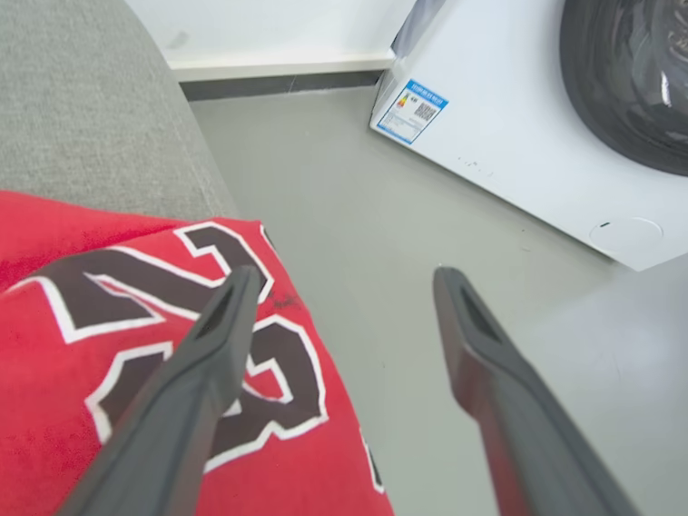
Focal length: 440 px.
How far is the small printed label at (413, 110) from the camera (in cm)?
68.3
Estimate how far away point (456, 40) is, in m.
0.558
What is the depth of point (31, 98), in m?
0.176
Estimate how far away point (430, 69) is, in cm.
59.9
